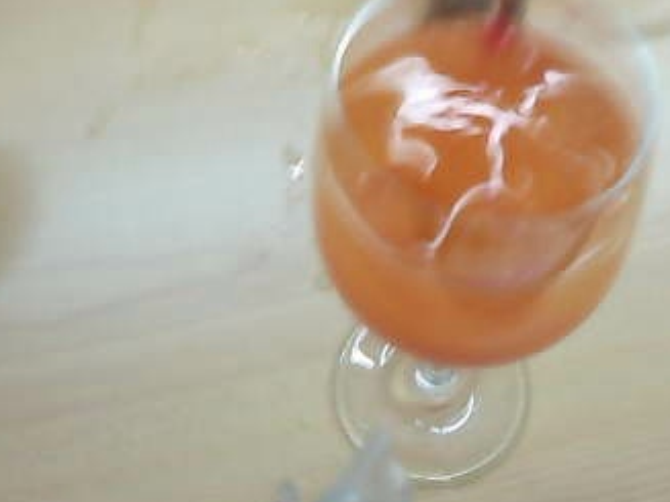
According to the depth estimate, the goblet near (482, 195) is 191 millimeters from the camera.
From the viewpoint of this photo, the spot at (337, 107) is 197 millimeters away.
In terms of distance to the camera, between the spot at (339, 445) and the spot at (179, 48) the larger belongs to the spot at (179, 48).
